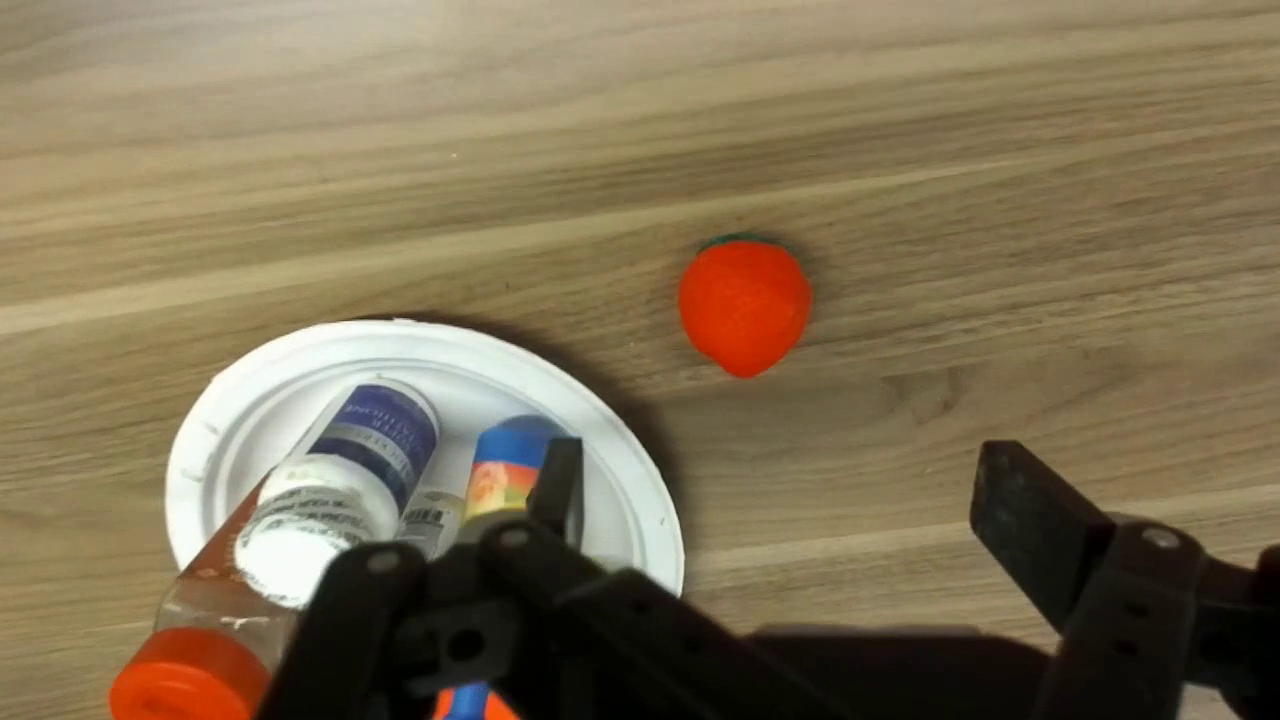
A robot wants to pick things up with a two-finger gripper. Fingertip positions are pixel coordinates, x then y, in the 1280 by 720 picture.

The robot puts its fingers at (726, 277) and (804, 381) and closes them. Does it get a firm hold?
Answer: No

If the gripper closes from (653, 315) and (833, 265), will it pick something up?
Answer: Yes

